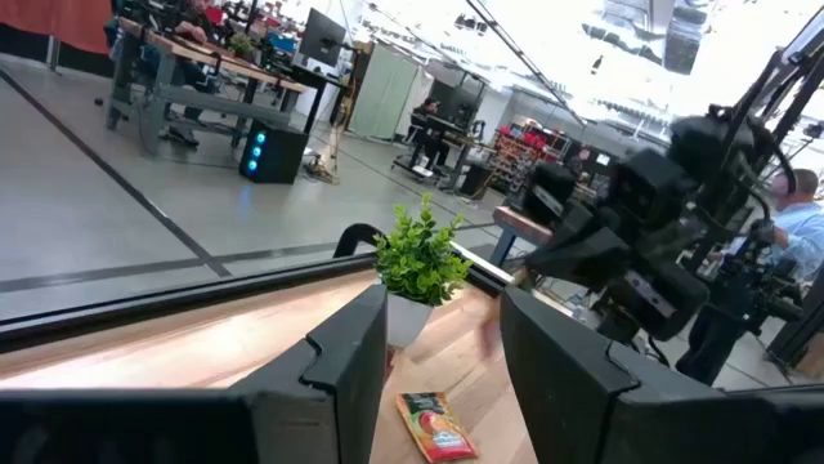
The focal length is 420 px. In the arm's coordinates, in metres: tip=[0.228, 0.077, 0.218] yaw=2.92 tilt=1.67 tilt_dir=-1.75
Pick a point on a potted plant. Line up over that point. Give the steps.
Potted plant: at (422, 258)
Spot straight below the gripper: below the image
Gap right in the image ≈ 0.038 m
Gap up in the image ≈ 0.355 m
Image right, in the arm's axes = (cos(yaw), sin(yaw)) = (cos(2.92), sin(2.92)) = (-0.976, 0.220)
Image up, in the arm's axes = (-sin(yaw), cos(yaw)) = (-0.220, -0.976)
Move = gap right × image right + gap up × image up = 0.038 × (-0.976, 0.220) + 0.355 × (-0.220, -0.976) = (-0.115, -0.338) m
Target = tip + move = (0.228, 0.077) + (-0.115, -0.338) = (0.113, -0.261) m
Distance to move = √((-0.115)² + (-0.338)²) = 0.357 m
Lined up already (within 0.02 m)? 0.357 ≥ 0.02, so no
